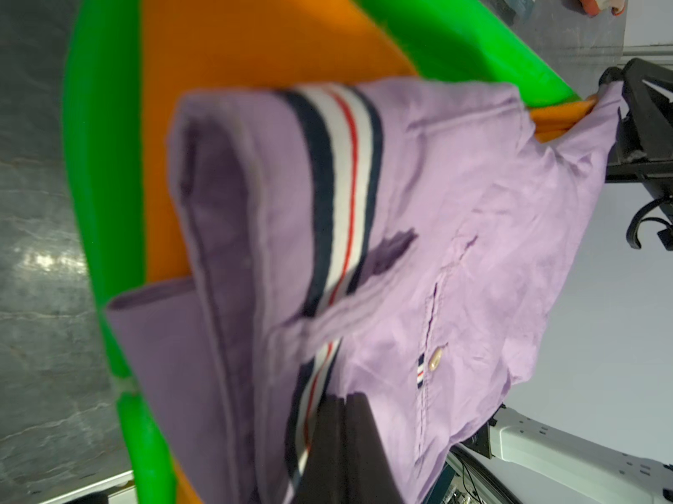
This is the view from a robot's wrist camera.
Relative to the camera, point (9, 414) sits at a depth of 0.144 meters.
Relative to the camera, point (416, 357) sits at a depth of 0.146 meters.
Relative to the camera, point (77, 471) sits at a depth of 0.179 meters.
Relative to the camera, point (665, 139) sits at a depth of 0.194 meters.
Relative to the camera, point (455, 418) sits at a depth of 0.219 meters.
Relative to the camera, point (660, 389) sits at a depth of 0.549 meters.
